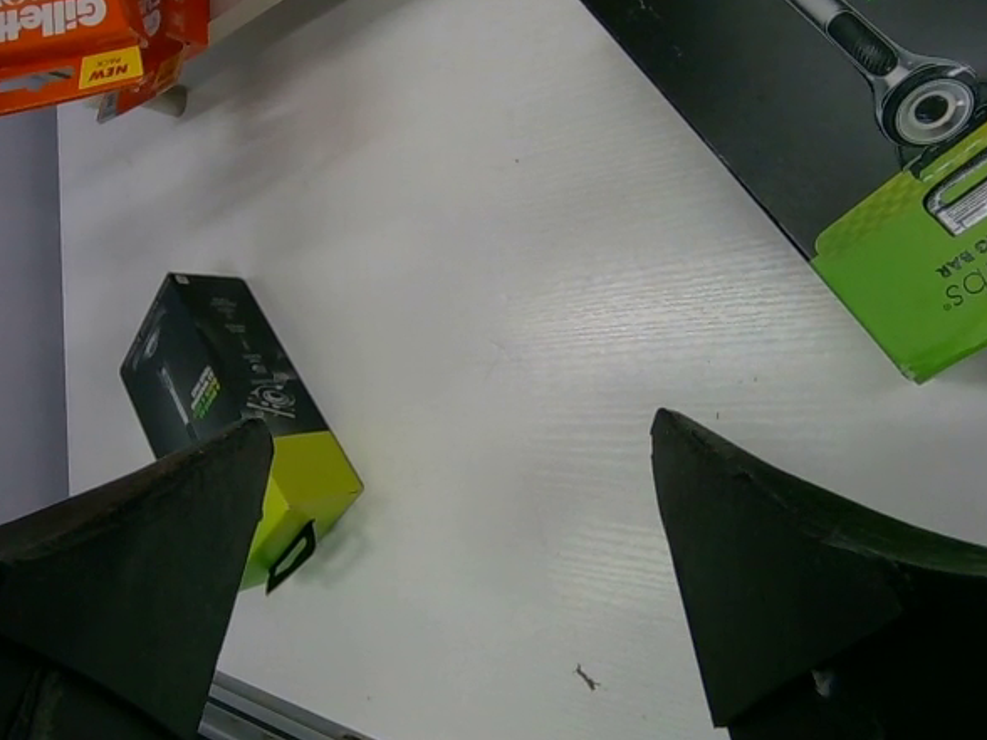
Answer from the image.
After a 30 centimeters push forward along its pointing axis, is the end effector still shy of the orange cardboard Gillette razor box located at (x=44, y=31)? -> no
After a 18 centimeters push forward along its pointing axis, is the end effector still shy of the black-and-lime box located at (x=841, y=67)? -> no
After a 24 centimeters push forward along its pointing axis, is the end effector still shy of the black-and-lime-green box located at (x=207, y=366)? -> no
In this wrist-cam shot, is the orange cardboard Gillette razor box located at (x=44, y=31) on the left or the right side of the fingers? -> left
